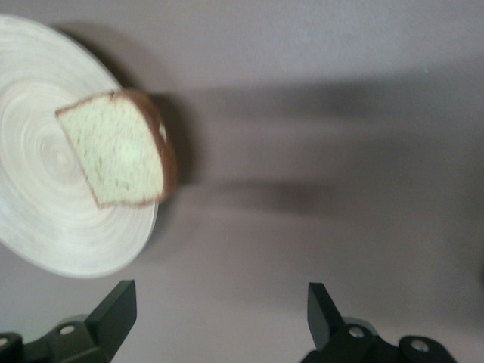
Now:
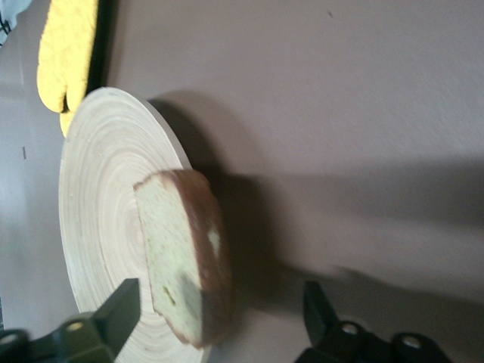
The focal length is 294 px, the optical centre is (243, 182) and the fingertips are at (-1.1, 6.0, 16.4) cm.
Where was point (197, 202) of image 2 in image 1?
[147, 109]
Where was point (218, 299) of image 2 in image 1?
[170, 167]
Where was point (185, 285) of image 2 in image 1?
[143, 166]
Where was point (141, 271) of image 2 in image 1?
[70, 187]
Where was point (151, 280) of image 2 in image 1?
[93, 185]
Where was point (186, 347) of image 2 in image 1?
[142, 212]
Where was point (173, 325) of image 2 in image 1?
[130, 201]
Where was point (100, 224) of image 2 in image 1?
[3, 158]
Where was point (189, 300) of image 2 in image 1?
[149, 173]
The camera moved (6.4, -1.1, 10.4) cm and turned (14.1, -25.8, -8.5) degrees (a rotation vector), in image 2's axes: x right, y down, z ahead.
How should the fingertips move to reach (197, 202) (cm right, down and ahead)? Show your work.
In image 1: (147, 109)
Lens distortion: small
With the camera's turn undone = (147, 109) rotated by (-14.1, 25.8, 8.5) degrees = (290, 182)
Parallax in x = 290 - 197 = 93 px
Pixels from centre = 290 - 243 = 47 px
Depth = (focal length * move right - pixels from centre * move ahead) / parallax = (294 * 6.4 - 47 * 10.4) / 93 = (1881.6 - 488.8) / 93 = 1392.8 / 93 = 15.0 cm
Right of the camera = (x - centre x) * depth / focal length = (197 - 243) * 15.0 / 294 = -2.3 cm
Down from the camera = (y - centre y) * depth / focal length = (202 - 182) * 15.0 / 294 = 1.0 cm
Offset = (right, down, depth) - fingertips = (-2.3, 1.0, 15.0) - (-1.1, 6.0, 16.4) = (-1.2, -5.0, -1.4) cm
Between the fingers? no
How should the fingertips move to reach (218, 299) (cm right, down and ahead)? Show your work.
In image 1: (170, 167)
Lens distortion: small
With the camera's turn undone = (170, 167) rotated by (-14.1, 25.8, 8.5) degrees = (302, 240)
Parallax in x = 302 - 218 = 84 px
Pixels from centre = 302 - 243 = 59 px
Depth = (focal length * move right - pixels from centre * move ahead) / parallax = (294 * 6.4 - 59 * 10.4) / 84 = (1881.6 - 613.6) / 84 = 1268 / 84 = 15.1 cm
Right of the camera = (x - centre x) * depth / focal length = (218 - 243) * 15.1 / 294 = -1.3 cm
Down from the camera = (y - centre y) * depth / focal length = (299 - 182) * 15.1 / 294 = 6.0 cm
Offset = (right, down, depth) - fingertips = (-1.3, 6.0, 15.1) - (-1.1, 6.0, 16.4) = (-0.2, 0.0, -1.3) cm
Between the fingers? yes
